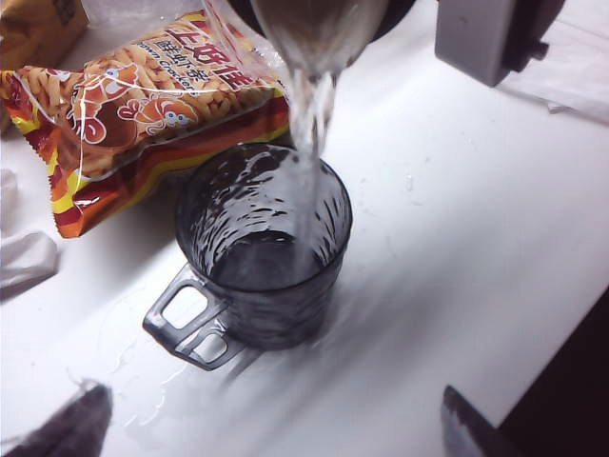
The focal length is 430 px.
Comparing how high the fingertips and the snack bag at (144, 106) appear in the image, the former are lower.
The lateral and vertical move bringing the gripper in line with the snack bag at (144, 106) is 9.0 cm to the left and 2.0 cm up.
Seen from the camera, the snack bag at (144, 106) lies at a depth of 25.1 cm.
